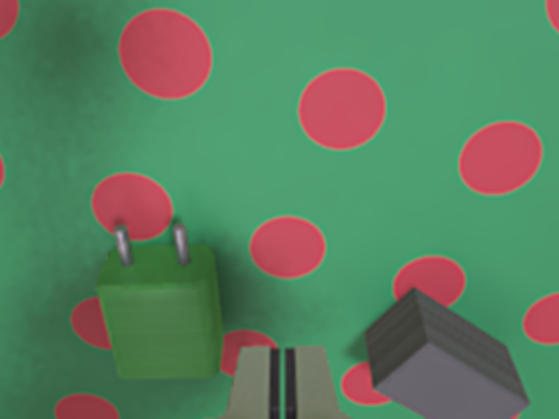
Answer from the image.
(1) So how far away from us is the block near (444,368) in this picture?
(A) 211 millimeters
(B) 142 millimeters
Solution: (A)
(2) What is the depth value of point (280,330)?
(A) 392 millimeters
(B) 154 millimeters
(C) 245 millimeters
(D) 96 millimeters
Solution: (C)
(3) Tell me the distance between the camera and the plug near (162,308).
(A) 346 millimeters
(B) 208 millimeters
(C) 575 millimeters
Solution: (B)
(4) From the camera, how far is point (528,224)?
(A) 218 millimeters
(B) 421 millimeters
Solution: (A)
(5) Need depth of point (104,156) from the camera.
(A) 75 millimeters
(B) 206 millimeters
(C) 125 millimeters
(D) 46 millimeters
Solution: (B)
